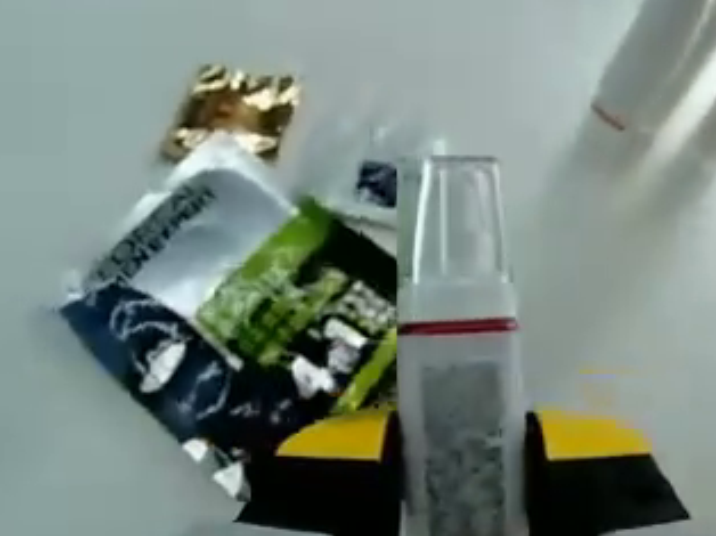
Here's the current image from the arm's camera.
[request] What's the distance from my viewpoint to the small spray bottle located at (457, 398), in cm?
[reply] It's roughly 10.4 cm from the lens.
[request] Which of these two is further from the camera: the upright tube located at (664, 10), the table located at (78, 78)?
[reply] The table lies farther out.
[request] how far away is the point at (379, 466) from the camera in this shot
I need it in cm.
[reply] Roughly 8.9 cm from the viewpoint.
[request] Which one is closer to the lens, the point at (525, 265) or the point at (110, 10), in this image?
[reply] Closer: the point at (525, 265)
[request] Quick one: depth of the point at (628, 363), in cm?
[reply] I'd say 18.8 cm.
